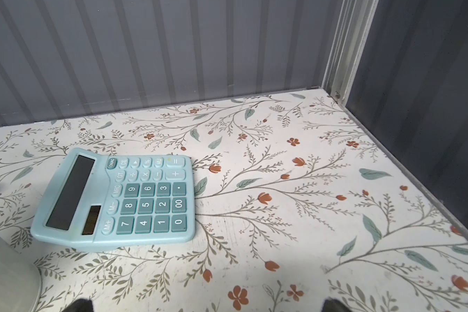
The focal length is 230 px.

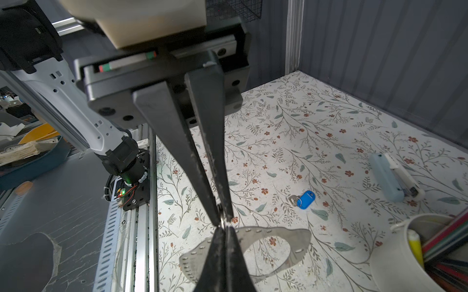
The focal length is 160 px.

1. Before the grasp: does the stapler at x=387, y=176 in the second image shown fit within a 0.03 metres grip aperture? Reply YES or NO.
NO
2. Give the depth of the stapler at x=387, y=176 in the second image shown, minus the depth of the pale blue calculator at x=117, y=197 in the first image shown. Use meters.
0.087 metres
